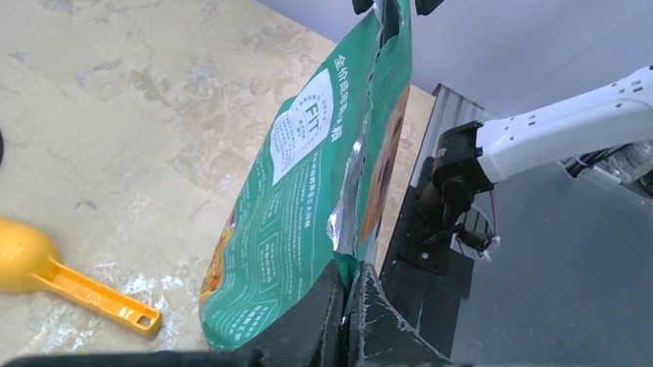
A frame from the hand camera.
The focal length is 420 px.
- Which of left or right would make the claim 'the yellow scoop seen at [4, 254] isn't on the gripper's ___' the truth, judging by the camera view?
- Right.
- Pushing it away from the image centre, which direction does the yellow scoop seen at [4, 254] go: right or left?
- Left.
